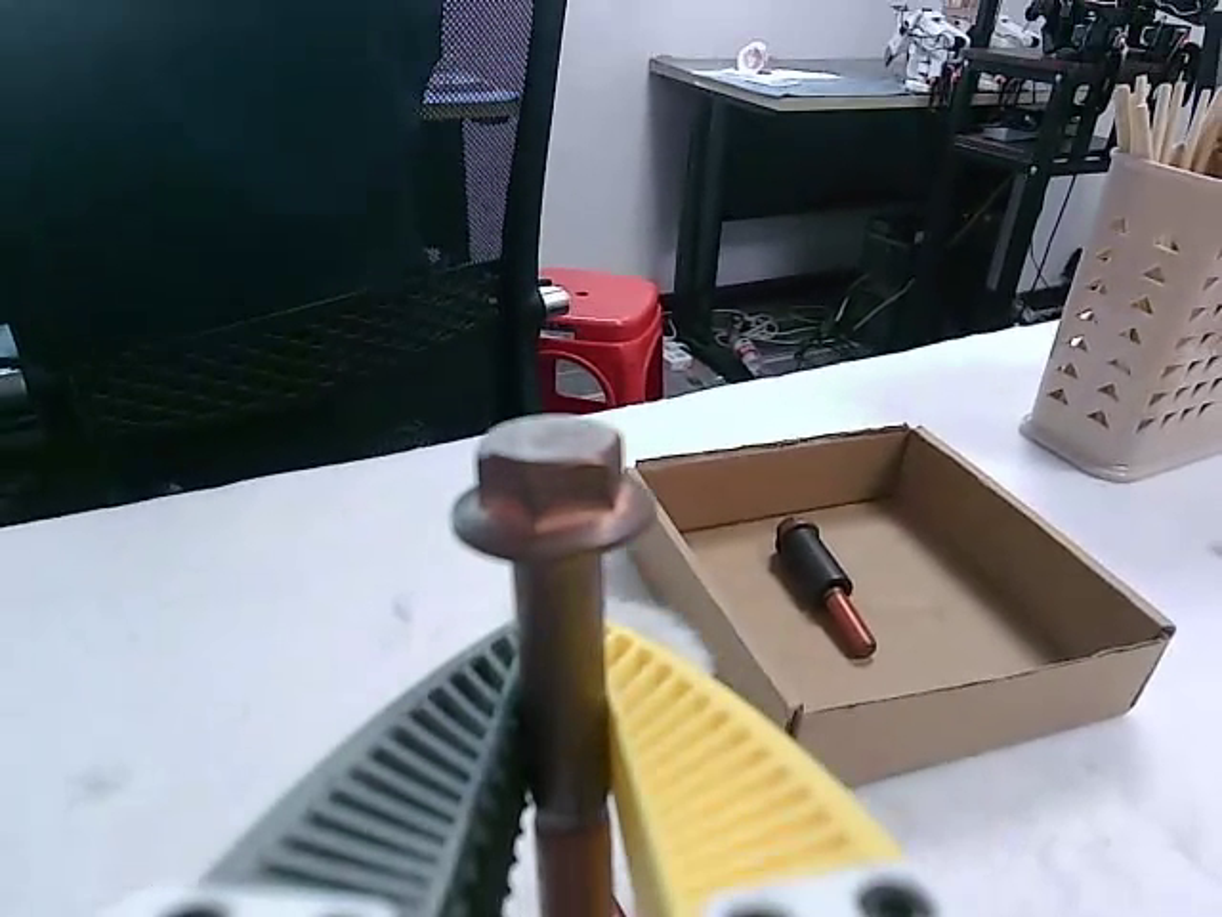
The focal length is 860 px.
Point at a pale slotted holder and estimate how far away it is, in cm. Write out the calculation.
Position in the image: (1137, 308)
Edge pixels: (1109, 478), (1209, 177)
Apparent span = √((1209 - 1109)² + (478 - 177)²) = 317 px
Actual span ≈ 15.9 cm
Distance = focal length · actual span / apparent span = 860 · 15.9 / 317 = 43.1 cm
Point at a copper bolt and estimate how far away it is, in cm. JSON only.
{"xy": [550, 493], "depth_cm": 9.2}
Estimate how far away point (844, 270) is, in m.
2.584
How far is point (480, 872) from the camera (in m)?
0.088
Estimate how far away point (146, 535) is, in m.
0.412
